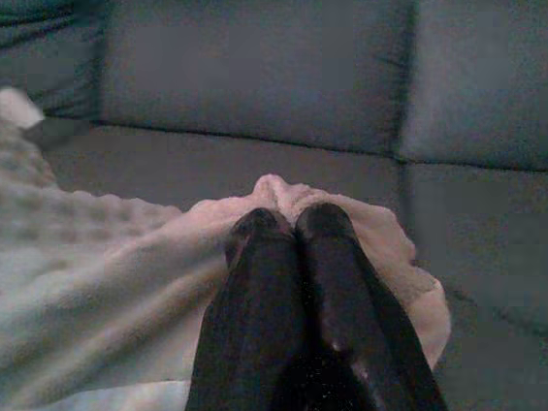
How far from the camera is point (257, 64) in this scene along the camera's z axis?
63.9cm

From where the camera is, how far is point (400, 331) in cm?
6.2

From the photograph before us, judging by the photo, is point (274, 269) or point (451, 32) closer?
point (274, 269)

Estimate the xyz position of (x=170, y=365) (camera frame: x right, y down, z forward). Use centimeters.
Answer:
(-2.3, 3.6, 8.8)

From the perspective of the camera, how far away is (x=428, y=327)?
104 millimetres

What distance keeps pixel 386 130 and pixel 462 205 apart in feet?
0.624

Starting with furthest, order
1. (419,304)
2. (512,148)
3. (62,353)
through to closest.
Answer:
(512,148)
(419,304)
(62,353)

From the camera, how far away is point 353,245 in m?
0.078

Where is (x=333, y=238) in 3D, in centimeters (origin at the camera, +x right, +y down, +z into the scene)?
(1.2, 0.6, 7.8)

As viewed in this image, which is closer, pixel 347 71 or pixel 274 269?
pixel 274 269

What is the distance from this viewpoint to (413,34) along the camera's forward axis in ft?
2.020

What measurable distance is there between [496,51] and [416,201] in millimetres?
262

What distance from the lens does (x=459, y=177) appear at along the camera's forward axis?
571 mm

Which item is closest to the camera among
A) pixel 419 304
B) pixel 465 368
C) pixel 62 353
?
pixel 62 353

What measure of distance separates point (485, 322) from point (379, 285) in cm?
33.4

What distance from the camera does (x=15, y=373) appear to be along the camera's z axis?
79mm

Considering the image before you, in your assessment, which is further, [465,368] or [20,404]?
[465,368]

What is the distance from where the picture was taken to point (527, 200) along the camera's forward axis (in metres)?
0.516

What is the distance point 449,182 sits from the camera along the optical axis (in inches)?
21.92

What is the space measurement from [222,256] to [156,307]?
19 millimetres

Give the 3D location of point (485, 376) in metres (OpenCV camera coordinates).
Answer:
(0.155, 0.126, 0.301)

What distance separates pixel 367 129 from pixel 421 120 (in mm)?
82

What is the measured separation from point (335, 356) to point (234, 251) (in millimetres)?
34
